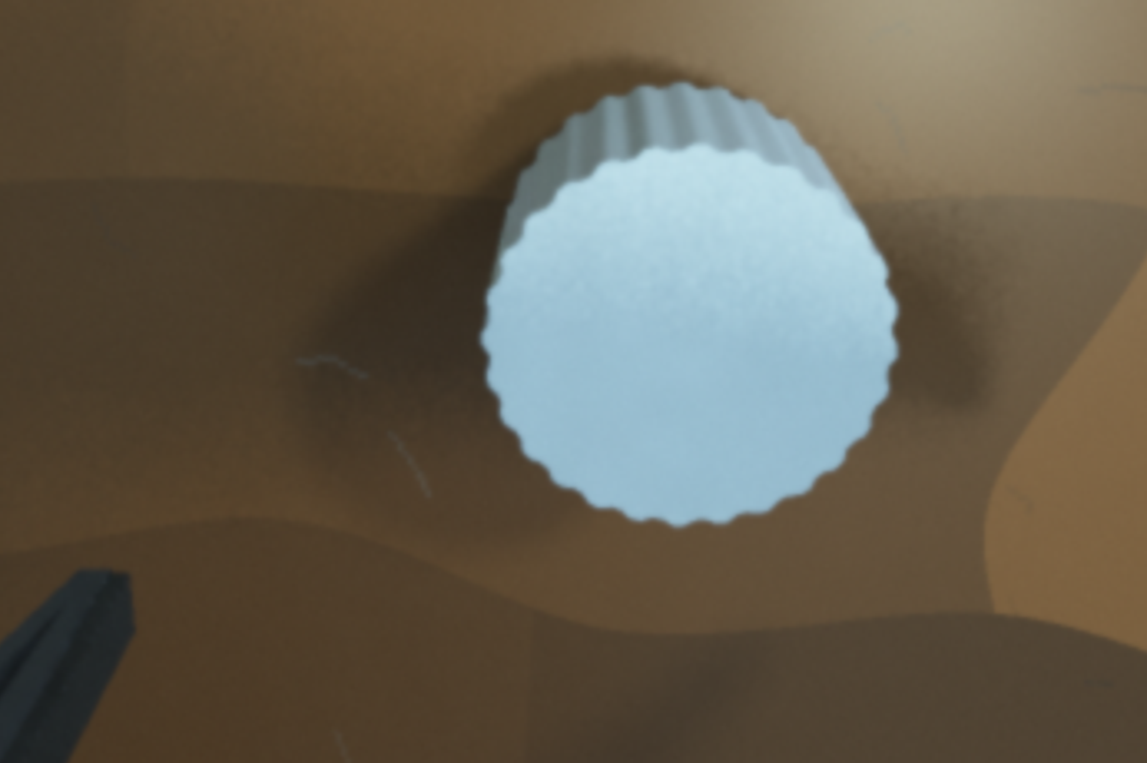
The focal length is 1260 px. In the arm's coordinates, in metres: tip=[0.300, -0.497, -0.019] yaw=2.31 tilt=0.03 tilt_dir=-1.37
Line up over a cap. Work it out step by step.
Cap: at (684, 310)
Spot straight below the gripper: (643, 404)
Gap right in the picture: about 0.002 m
Gap up in the picture: about 0.023 m
Picture right, in the arm's axes = (cos(yaw), sin(yaw)) = (cos(2.31), sin(2.31)) = (-0.674, 0.739)
Picture up, in the arm's axes = (-sin(yaw), cos(yaw)) = (-0.739, -0.674)
Move = gap right * picture right + gap up * picture up = 0.002 * (-0.674, 0.739) + 0.023 * (-0.739, -0.674) = (-0.018, -0.014) m
Target = tip + move = (0.300, -0.497) + (-0.018, -0.014) = (0.282, -0.511) m
Distance to move = sqrt((-0.018)^2 + (-0.014)^2) = 0.023 m
Lined up to begin with (within 0.02 m)? 0.023 >= 0.02, so no
